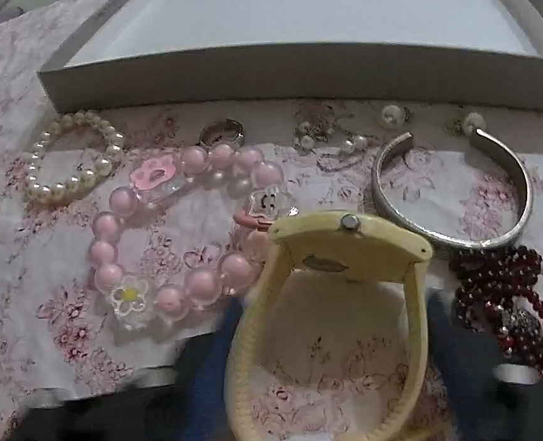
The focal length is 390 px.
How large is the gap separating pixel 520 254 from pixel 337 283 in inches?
2.62

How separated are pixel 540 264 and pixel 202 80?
0.178 meters

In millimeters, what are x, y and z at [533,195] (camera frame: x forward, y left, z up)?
(130, -104, 9)

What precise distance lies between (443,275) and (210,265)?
3.35 inches

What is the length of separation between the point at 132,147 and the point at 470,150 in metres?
0.167

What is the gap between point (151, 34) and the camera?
27.1 cm

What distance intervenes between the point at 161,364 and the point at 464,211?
0.417ft

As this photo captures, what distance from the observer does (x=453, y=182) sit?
14.9 centimetres

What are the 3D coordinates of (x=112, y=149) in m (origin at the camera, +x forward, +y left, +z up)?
(0.187, 0.083, 0.035)

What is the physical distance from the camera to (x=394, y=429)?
89 millimetres

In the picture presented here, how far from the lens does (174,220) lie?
0.160 m

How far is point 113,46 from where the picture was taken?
26.9 cm

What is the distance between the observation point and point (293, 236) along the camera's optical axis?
10.9 cm

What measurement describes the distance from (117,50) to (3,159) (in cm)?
11.9

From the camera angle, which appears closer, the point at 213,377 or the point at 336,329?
the point at 213,377

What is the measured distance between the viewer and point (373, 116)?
0.178 metres

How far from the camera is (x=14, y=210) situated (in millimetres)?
183

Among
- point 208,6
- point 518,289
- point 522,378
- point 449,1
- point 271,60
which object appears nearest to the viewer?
point 522,378

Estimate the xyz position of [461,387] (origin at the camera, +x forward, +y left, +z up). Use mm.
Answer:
(71, -39, -37)

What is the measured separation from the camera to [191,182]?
0.171m

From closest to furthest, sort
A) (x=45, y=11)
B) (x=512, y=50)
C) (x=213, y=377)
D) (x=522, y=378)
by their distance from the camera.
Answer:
(x=522, y=378)
(x=213, y=377)
(x=512, y=50)
(x=45, y=11)

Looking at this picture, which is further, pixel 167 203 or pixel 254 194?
pixel 167 203

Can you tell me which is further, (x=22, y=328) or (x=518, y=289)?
(x=22, y=328)
